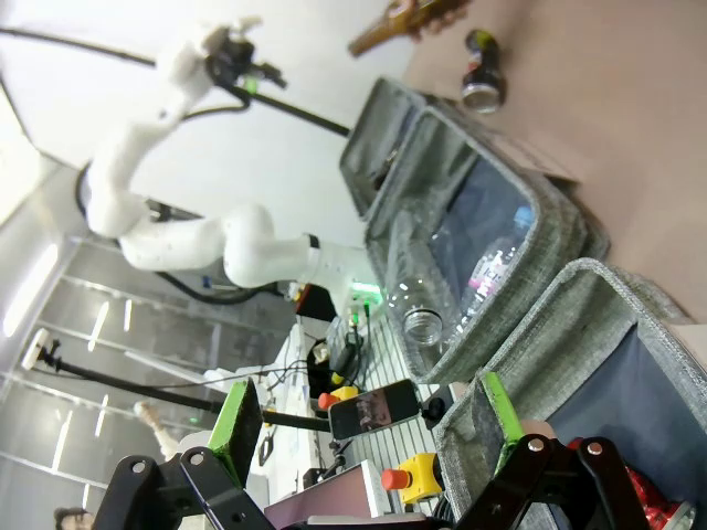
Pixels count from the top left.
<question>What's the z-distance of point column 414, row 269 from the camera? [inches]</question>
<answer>18.4</answer>
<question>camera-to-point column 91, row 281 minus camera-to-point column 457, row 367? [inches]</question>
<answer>104.0</answer>
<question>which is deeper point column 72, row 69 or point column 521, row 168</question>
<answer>point column 72, row 69</answer>
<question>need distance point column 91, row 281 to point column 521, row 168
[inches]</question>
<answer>142.9</answer>
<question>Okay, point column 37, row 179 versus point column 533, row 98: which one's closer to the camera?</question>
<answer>point column 533, row 98</answer>
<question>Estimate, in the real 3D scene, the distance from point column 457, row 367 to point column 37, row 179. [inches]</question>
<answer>145.2</answer>
